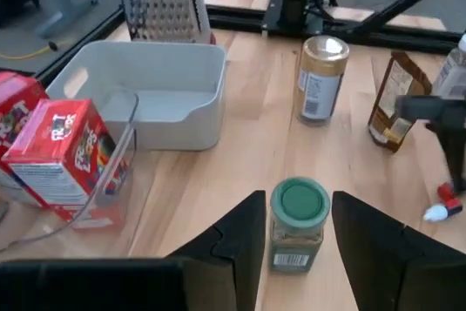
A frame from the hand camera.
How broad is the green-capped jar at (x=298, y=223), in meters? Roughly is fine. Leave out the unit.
0.04
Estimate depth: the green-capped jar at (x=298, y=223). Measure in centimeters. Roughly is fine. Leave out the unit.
20
